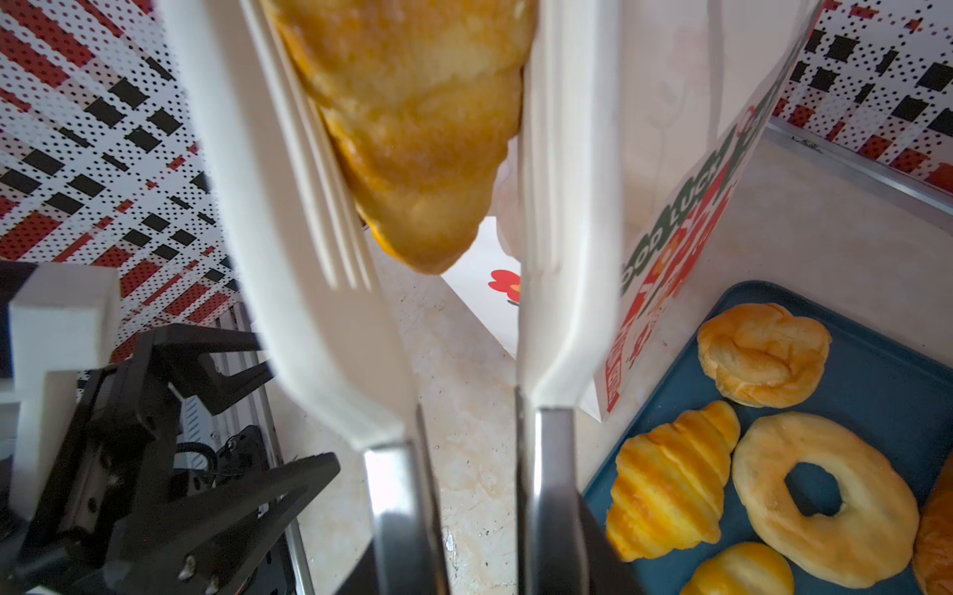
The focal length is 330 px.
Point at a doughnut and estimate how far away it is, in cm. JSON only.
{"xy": [851, 548], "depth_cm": 22.9}
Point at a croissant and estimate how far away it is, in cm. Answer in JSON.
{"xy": [749, 568], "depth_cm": 23.9}
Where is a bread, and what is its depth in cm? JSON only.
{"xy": [673, 463], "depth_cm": 26.5}
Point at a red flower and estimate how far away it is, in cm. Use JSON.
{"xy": [504, 283], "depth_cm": 18.3}
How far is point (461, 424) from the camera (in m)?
0.379
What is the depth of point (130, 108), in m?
0.358
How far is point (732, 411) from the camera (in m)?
0.285
